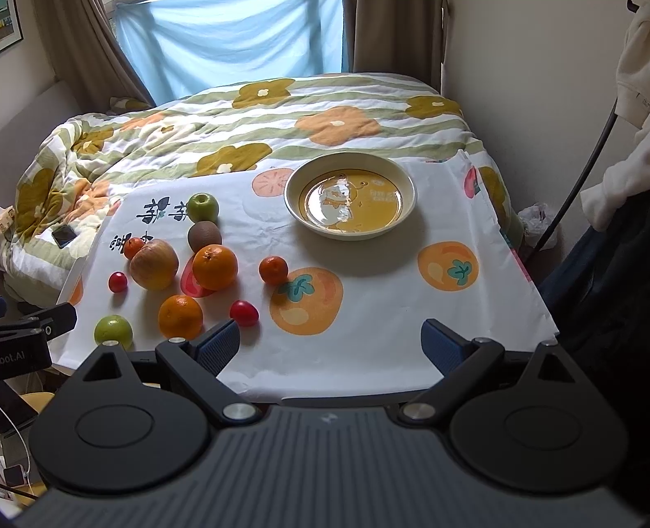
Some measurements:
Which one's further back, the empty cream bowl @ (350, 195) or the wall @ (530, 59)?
the wall
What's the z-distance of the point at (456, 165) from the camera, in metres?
about 0.508 m
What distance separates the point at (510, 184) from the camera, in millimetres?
about 983 mm
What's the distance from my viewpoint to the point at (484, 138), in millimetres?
about 1104 mm
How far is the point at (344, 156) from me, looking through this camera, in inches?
about 20.1 in
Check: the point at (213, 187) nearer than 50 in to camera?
yes
